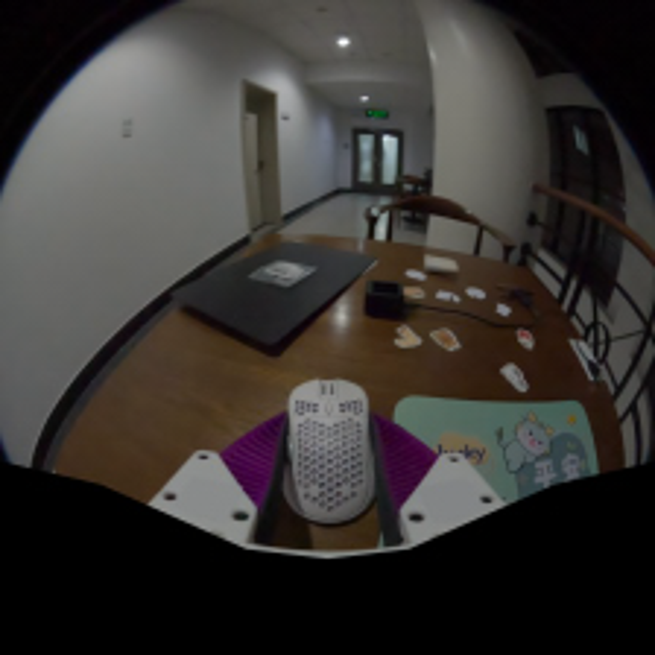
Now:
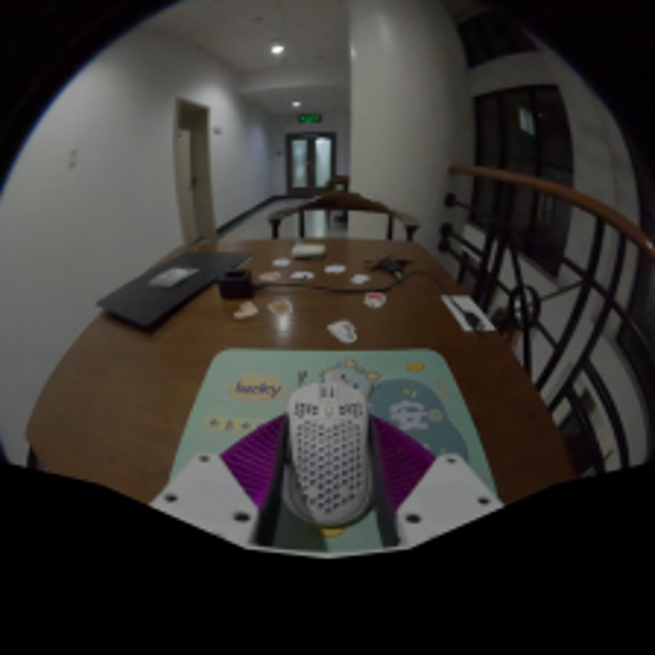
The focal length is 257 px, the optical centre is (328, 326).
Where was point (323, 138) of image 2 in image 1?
[390, 135]
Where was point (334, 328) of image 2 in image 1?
[507, 373]
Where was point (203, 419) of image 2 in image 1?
hidden
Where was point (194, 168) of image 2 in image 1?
[261, 152]
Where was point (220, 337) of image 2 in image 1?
[390, 375]
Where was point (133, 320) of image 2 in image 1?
[243, 330]
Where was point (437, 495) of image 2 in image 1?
on the gripper
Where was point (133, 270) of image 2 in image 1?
[193, 249]
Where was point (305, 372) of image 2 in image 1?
[501, 429]
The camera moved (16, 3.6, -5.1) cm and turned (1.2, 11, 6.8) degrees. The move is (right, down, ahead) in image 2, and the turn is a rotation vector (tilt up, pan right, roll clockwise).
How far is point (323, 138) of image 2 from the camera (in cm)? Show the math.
In image 1: (390, 135)
Lens distortion: too large to triangulate
Estimated depth ≈ 549.0 cm
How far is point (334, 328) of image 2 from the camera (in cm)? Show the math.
In image 1: (507, 373)
Lens distortion: too large to triangulate
Estimated depth ≈ 33.1 cm
